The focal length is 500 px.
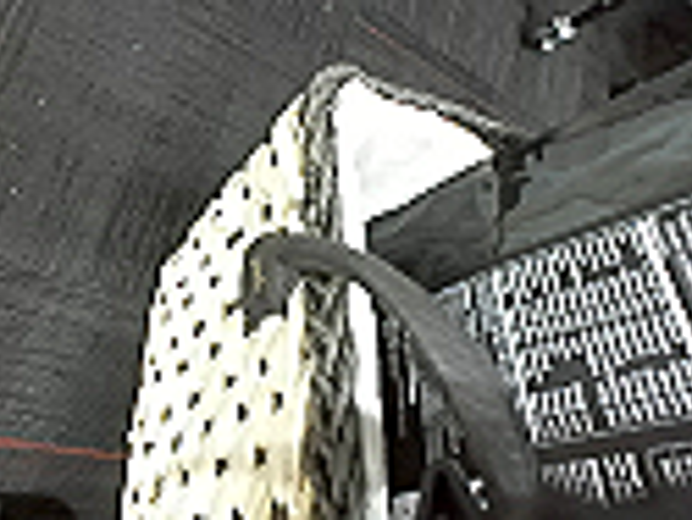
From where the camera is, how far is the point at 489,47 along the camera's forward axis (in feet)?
3.844

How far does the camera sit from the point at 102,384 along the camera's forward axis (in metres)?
0.668

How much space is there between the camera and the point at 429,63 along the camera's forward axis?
41.53 inches

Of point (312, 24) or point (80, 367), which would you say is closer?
point (80, 367)

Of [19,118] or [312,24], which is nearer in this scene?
[19,118]

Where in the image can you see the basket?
[213, 401]

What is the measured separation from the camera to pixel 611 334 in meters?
0.171

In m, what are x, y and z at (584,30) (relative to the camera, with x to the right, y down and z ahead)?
(0.692, -0.668, 1.413)

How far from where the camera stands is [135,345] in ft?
2.275

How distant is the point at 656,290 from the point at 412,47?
3.212 feet

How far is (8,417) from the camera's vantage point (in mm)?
612

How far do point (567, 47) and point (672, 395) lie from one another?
1.450 m

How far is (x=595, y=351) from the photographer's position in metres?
0.171

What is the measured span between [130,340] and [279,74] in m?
0.495

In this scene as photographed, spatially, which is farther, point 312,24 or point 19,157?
point 312,24

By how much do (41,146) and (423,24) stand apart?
0.767m

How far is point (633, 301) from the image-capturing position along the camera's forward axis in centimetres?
17.0

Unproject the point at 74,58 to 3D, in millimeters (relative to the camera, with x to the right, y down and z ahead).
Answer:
(-367, -274, 700)
